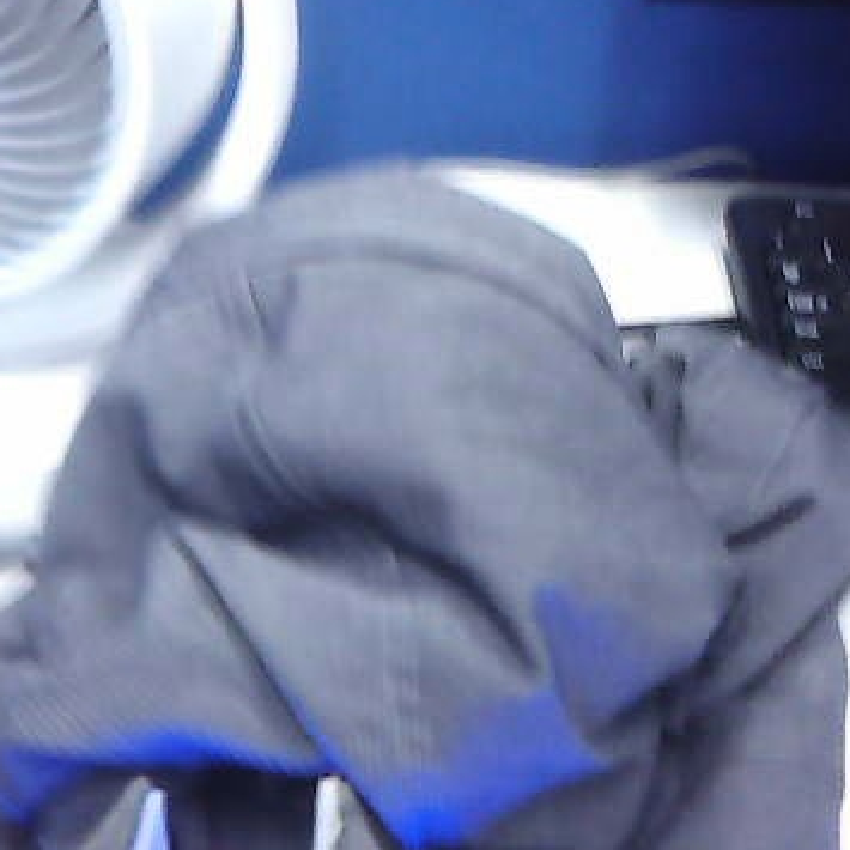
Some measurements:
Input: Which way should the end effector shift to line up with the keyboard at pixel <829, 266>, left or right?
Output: right
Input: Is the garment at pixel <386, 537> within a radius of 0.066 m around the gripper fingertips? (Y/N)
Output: N
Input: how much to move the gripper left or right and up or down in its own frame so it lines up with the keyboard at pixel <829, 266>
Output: right: 205 mm and down: 107 mm
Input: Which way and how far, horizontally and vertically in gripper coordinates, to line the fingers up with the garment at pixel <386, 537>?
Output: right: 17 mm and down: 63 mm
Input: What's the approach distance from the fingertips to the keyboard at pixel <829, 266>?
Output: 348 mm
